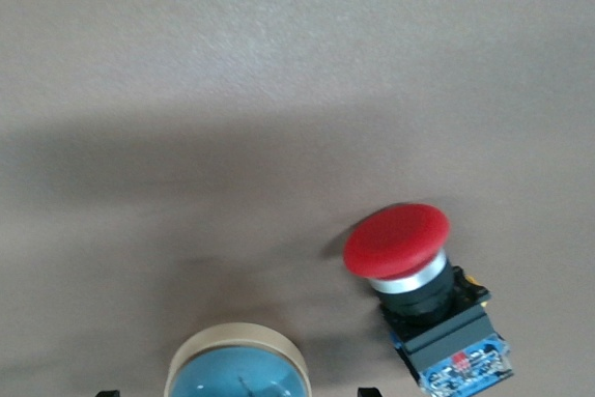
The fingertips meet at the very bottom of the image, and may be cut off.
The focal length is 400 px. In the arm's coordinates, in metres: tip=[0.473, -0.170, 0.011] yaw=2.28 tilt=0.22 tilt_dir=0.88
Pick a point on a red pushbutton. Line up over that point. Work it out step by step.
Red pushbutton: pixel (400, 238)
Going straight down, the gripper lands at: (239, 396)
Error right in the image ≈ 0.057 m
Error up in the image ≈ 0.068 m
Image right, in the arm's axes = (cos(yaw), sin(yaw)) = (cos(2.28), sin(2.28)) = (-0.651, 0.759)
Image up, in the arm's axes = (-sin(yaw), cos(yaw)) = (-0.759, -0.651)
Move = error right * image right + error up * image up = 0.057 * (-0.651, 0.759) + 0.068 * (-0.759, -0.651) = (-0.089, -0.001) m
Target = tip + move = (0.473, -0.170) + (-0.089, -0.001) = (0.384, -0.171) m
Distance to move = sqrt((-0.089)^2 + (-0.001)^2) = 0.089 m
Lined up already (within 0.02 m)? 0.089 >= 0.02, so no
